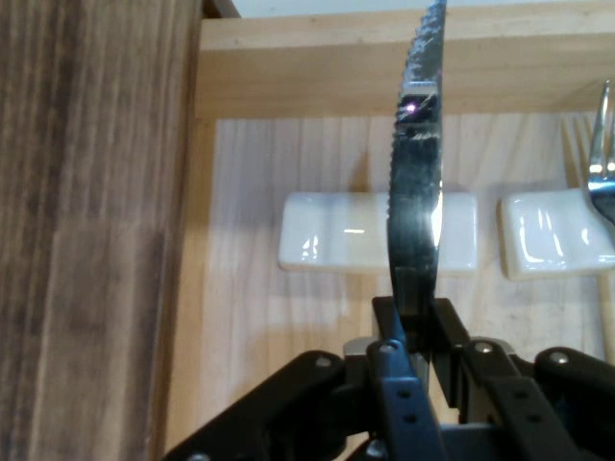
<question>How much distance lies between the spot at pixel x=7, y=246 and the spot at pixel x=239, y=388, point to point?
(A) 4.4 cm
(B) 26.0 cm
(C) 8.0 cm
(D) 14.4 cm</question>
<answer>(D) 14.4 cm</answer>
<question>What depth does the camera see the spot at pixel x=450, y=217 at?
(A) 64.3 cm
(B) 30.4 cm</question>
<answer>(B) 30.4 cm</answer>
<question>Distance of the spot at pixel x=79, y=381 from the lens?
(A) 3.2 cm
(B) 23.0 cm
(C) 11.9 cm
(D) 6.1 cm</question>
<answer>(B) 23.0 cm</answer>
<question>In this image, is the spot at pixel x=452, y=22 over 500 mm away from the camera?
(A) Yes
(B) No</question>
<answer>(B) No</answer>
